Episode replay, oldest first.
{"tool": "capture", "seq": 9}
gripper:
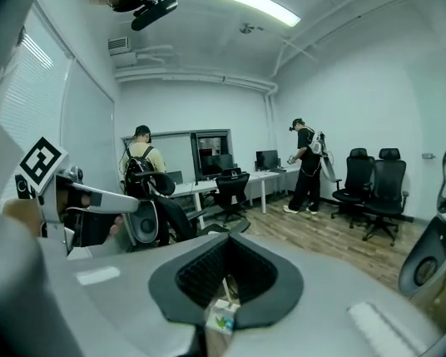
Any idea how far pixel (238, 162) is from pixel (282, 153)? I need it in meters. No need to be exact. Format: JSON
{"answer_m": 1.3}
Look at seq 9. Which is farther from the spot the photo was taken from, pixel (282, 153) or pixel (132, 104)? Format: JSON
{"answer": "pixel (282, 153)"}
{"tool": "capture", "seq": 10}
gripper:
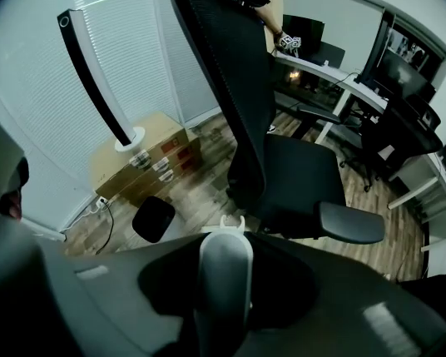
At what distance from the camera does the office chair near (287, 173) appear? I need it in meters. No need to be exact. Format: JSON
{"answer_m": 0.5}
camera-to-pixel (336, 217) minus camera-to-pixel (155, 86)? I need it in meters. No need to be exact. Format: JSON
{"answer_m": -0.6}
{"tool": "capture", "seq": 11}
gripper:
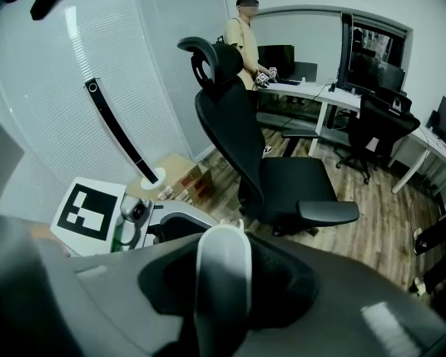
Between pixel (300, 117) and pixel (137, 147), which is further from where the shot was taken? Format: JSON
{"answer": "pixel (300, 117)"}
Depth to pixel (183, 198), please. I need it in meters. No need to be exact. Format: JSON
{"answer_m": 1.1}
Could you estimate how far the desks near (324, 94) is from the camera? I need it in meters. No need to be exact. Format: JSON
{"answer_m": 0.8}
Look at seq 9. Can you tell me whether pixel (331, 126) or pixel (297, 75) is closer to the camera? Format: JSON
{"answer": "pixel (331, 126)"}
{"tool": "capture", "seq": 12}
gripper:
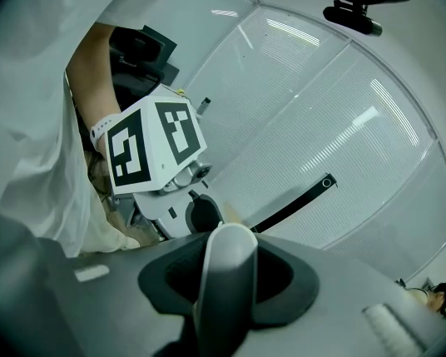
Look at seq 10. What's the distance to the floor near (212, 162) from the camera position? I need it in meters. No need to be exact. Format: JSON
{"answer_m": 1.1}
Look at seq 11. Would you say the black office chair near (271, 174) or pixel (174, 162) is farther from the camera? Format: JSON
{"answer": "pixel (174, 162)"}
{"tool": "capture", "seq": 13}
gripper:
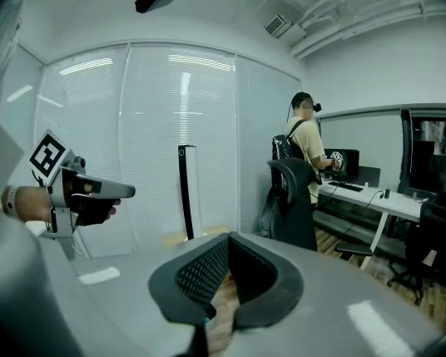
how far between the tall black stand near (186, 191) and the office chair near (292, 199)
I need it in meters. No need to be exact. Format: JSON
{"answer_m": 0.8}
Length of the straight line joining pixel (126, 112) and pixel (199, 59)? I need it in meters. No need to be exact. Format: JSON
{"answer_m": 0.9}
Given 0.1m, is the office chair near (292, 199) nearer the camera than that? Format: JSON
{"answer": false}
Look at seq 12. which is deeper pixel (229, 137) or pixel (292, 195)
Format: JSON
{"answer": "pixel (229, 137)"}
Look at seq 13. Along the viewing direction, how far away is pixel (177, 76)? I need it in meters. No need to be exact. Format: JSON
{"answer_m": 1.0}
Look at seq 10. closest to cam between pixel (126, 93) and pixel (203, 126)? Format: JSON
{"answer": "pixel (126, 93)"}
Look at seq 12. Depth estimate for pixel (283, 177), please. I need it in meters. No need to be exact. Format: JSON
{"answer_m": 1.0}
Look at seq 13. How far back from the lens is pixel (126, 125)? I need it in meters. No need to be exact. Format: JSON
{"answer_m": 0.9}
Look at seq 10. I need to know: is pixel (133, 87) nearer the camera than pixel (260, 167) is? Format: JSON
{"answer": false}
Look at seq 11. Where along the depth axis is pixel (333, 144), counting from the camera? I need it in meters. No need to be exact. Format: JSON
{"answer_m": 1.4}
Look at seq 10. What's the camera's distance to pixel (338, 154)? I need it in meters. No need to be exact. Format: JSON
{"answer_m": 1.1}
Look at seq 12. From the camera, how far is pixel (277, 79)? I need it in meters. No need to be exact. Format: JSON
{"answer_m": 0.8}
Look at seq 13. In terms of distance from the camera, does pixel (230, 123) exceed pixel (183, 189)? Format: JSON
{"answer": true}
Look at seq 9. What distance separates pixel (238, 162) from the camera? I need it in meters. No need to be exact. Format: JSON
{"answer_m": 2.8}
